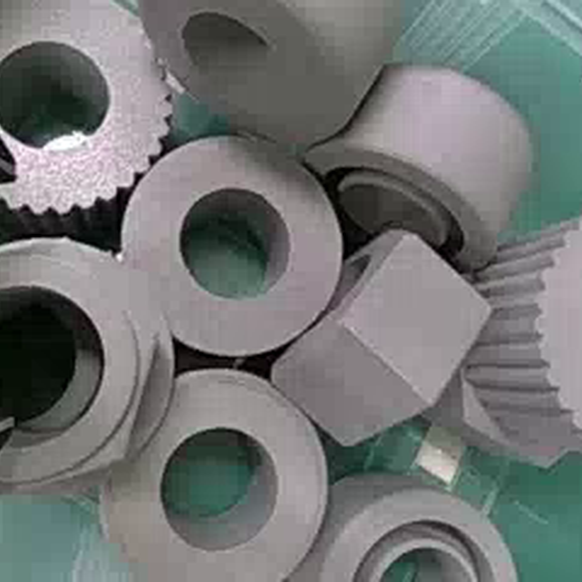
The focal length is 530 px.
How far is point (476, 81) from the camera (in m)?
0.211
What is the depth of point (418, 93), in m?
0.212
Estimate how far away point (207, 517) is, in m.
0.264
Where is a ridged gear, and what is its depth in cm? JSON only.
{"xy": [580, 389], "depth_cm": 19.9}
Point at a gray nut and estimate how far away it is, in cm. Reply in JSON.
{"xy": [364, 369], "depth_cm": 20.3}
